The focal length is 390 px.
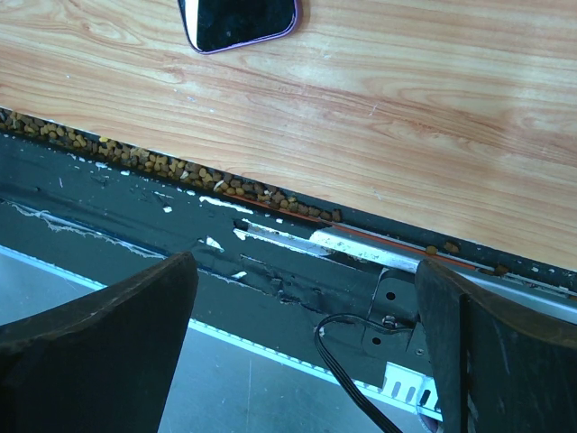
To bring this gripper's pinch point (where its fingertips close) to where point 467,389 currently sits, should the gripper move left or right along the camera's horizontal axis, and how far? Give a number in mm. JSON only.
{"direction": "right", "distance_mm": 38}

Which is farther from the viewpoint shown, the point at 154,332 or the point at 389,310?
the point at 389,310

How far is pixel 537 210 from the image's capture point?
0.662 ft

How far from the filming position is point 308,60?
0.219m

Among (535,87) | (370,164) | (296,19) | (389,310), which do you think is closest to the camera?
(535,87)

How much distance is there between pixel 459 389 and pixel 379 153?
152 millimetres

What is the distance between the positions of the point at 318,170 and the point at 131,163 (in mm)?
163

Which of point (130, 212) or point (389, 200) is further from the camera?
point (130, 212)

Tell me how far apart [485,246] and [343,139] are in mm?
112

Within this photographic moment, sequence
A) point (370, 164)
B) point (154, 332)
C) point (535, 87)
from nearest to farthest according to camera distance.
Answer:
point (154, 332) → point (535, 87) → point (370, 164)

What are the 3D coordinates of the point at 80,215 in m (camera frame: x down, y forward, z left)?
(-0.001, 0.343, 0.176)

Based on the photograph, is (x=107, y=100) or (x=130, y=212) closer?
(x=107, y=100)

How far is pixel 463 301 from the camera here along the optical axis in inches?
3.68

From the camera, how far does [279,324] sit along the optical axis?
11.96 inches

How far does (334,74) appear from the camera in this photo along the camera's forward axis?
8.51 inches

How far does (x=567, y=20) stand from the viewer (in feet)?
0.545

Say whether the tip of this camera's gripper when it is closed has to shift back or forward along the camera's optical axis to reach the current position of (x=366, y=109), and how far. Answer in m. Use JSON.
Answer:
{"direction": "forward", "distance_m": 0.067}

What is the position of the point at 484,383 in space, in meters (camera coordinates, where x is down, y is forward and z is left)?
(0.037, 0.081, -0.043)

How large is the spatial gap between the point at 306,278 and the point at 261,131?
0.108 meters

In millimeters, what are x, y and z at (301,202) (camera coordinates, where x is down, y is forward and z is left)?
(-10, 274, -10)

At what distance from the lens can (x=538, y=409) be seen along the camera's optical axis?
6.0cm

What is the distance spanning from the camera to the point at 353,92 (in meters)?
0.216

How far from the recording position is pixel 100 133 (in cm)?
29.8

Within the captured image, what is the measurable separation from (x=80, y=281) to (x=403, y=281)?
29.9cm

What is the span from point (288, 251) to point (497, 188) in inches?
5.58

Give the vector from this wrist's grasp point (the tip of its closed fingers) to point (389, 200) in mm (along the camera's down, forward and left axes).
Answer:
(-27, 83, -55)

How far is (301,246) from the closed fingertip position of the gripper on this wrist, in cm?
12.3
